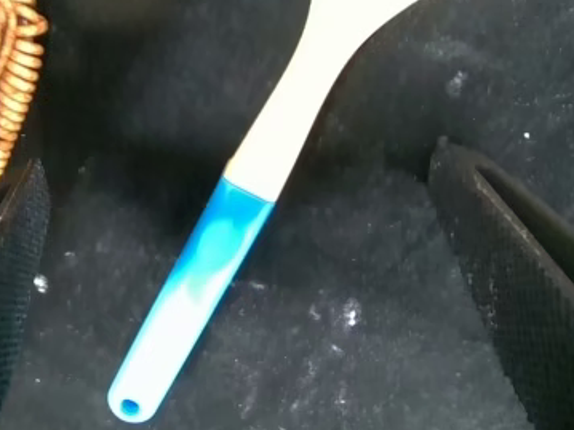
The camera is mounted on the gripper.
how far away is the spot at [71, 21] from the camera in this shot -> The depth is 115 mm.
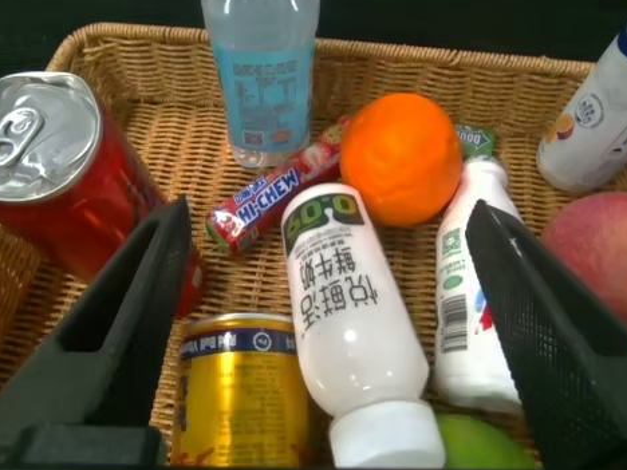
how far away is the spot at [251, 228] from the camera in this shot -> The depth is 271 mm.
